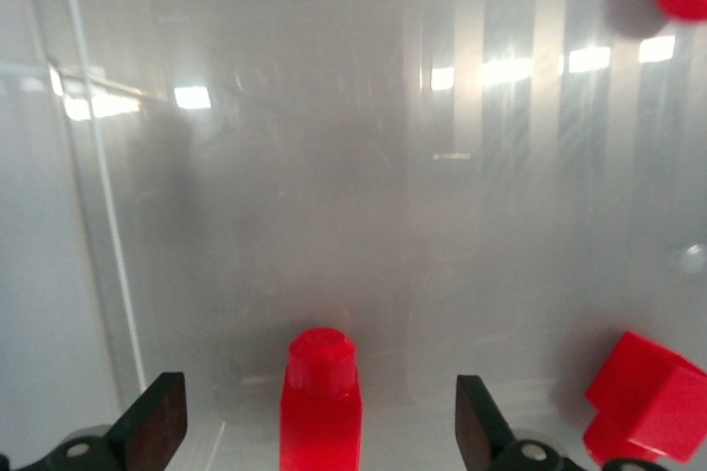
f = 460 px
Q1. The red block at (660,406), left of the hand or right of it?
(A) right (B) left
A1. A

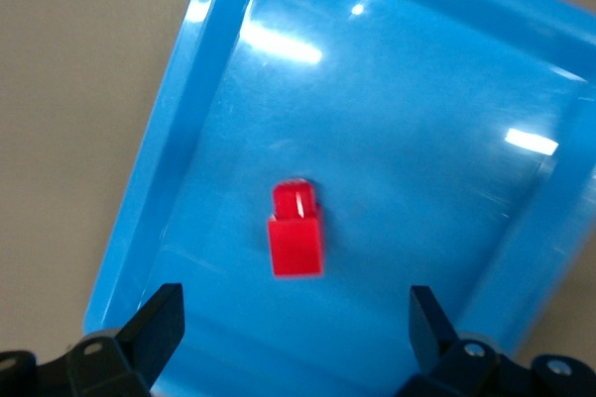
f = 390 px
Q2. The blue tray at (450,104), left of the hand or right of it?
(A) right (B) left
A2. A

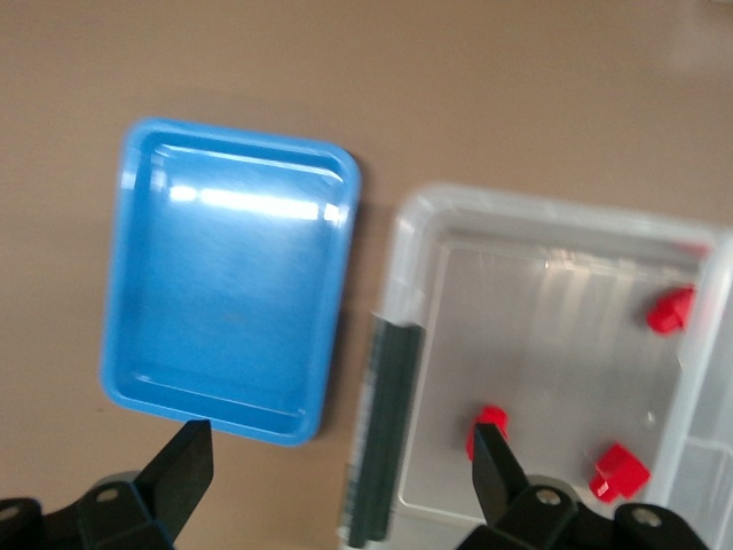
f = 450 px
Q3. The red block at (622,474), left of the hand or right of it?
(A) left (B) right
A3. B

